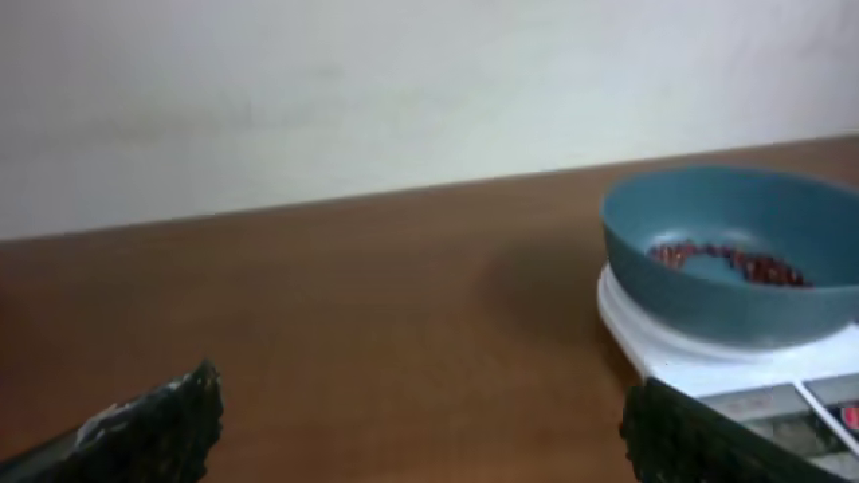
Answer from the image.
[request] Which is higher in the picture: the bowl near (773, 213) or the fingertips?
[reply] the bowl near (773, 213)
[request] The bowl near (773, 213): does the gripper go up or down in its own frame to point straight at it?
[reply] down
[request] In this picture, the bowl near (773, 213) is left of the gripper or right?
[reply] right
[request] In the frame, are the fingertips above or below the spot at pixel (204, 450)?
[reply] above
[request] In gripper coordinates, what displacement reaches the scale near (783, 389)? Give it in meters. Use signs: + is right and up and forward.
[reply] +0.213, -0.122, +0.124
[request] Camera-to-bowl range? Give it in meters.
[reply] 0.332
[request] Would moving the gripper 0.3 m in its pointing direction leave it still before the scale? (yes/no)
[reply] no
